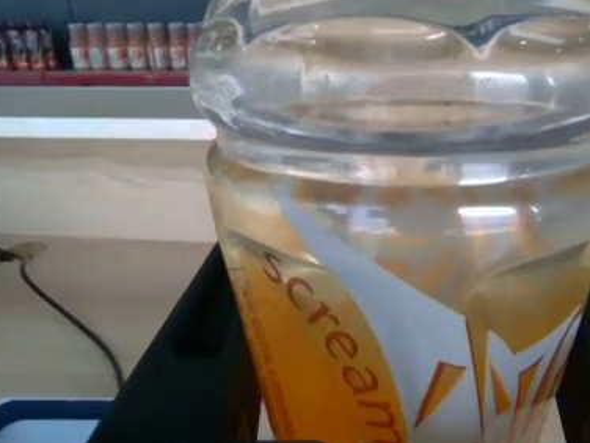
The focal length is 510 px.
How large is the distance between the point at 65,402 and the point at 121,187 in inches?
12.30

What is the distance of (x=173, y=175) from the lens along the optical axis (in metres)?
0.544

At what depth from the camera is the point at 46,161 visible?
57.9 centimetres

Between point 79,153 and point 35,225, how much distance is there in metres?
0.119

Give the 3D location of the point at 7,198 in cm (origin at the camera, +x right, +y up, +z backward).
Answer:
(-31.5, 2.5, -61.7)

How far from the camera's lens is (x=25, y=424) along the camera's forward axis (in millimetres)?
284

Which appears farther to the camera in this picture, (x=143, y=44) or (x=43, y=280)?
(x=143, y=44)

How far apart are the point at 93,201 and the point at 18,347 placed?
189mm

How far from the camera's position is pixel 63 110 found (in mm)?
490

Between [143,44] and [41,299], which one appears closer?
[41,299]

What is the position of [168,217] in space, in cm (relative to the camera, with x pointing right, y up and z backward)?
(-13.1, 0.3, -57.1)

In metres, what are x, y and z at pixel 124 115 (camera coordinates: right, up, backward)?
(-0.142, 0.090, -0.462)

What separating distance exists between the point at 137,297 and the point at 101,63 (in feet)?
5.110

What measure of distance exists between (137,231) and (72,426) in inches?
12.91

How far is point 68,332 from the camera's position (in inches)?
17.93

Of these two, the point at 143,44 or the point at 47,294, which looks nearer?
the point at 47,294

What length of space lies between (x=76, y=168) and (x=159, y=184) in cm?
9.3

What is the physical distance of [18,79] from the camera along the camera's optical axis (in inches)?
71.97

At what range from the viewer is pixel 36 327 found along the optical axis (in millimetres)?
465

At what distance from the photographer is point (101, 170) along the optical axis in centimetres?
56.6

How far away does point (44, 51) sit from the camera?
1.813m
